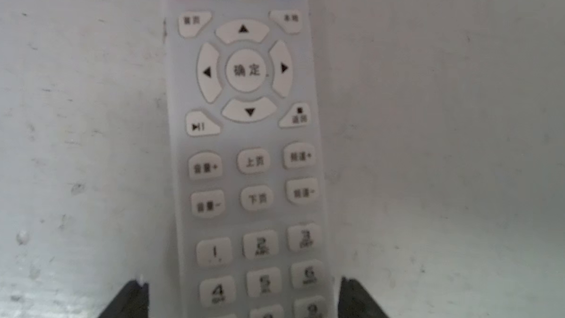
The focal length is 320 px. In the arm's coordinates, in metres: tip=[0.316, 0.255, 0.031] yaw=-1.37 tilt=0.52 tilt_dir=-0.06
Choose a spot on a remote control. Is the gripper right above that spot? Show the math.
Remote control: pixel (260, 314)
Spot straight below the gripper: (239, 289)
Offset right in the picture ≈ 0.007 m
Offset up in the picture ≈ -0.007 m
Picture right, in the arm's axes = (cos(yaw), sin(yaw)) = (cos(-1.37), sin(-1.37)) = (0.199, -0.980)
Picture up, in the arm's axes = (-sin(yaw), cos(yaw)) = (0.980, 0.199)
Move = offset right × picture right + offset up × picture up = 0.007 × (0.199, -0.980) + (-0.007) × (0.980, 0.199) = (-0.005, -0.008) m
Target = tip + move = (0.316, 0.255) + (-0.005, -0.008) = (0.311, 0.247) m
Length of the move = √((-0.005)² + (-0.008)²) = 0.009 m
Lined up (within 0.02 m)? 0.009 < 0.02, so yes
